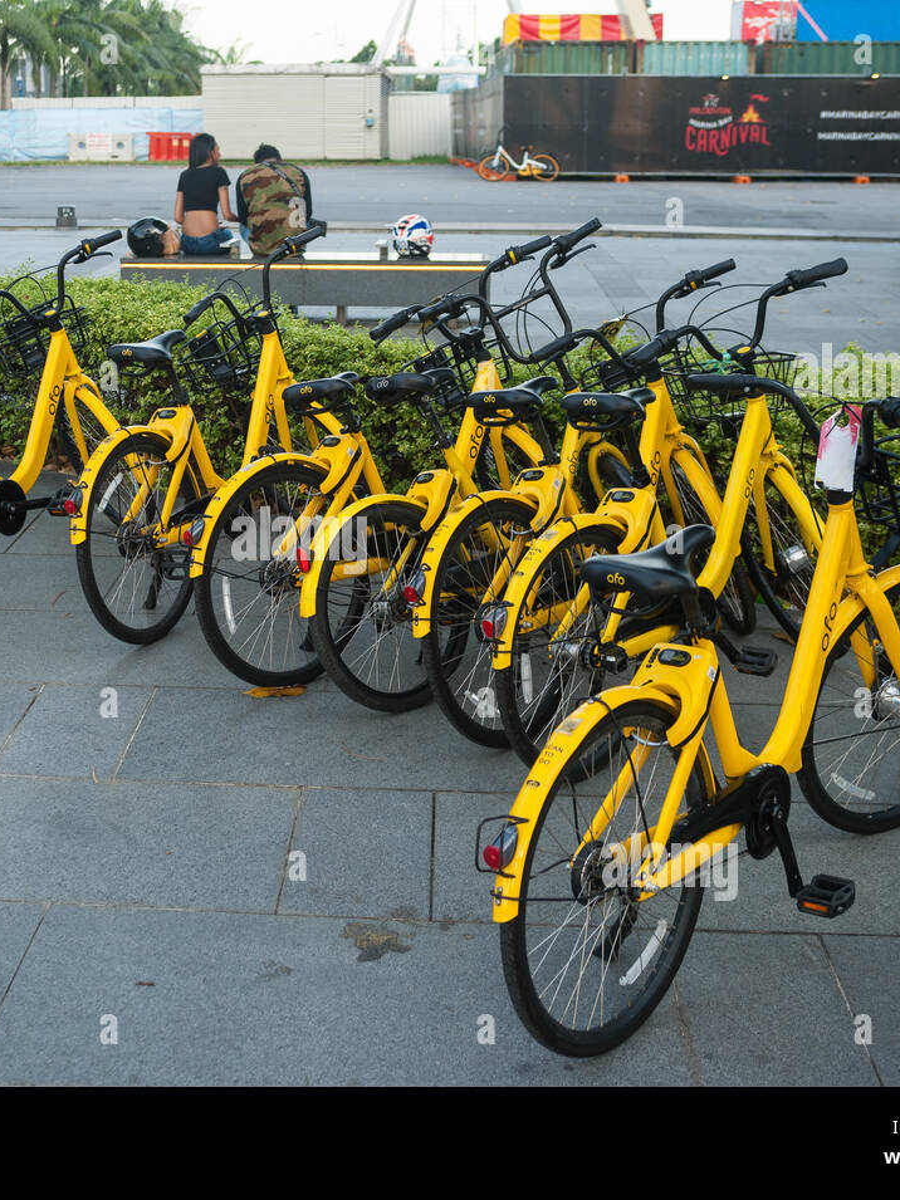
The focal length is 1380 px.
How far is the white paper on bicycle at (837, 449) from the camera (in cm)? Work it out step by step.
Opposite edges: (844, 406), (834, 492)
True span ~ 21.2 cm
Span in the image = sqrt((844 - 834)**2 + (492 - 406)**2) = 87 px
Distance from the camera = focal length * true span / span in the image = 1380 * 21.2 / 87 = 336.3 cm
